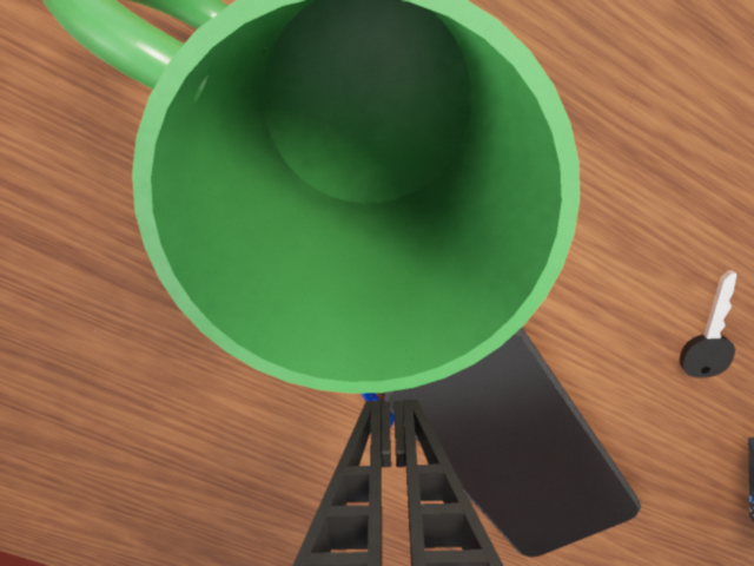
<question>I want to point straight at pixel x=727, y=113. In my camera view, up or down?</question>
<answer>Up from the camera's view.</answer>
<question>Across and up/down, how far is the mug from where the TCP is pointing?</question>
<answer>1.6 cm to the left and 3.4 cm up.</answer>
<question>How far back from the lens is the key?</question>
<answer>23.1 cm.</answer>
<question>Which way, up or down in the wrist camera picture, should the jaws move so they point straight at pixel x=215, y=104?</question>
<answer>Up in the wrist-cam view.</answer>
